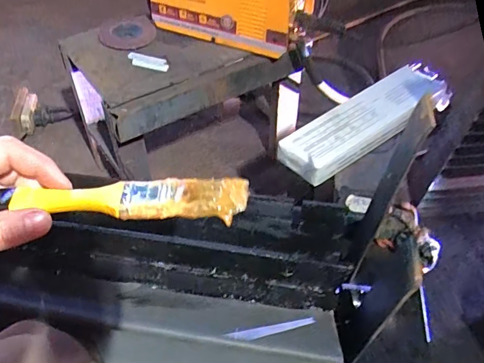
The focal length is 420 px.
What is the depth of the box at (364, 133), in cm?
66.6
